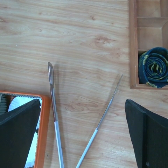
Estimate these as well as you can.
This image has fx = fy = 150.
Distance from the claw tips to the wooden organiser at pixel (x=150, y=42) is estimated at 33.4 cm.
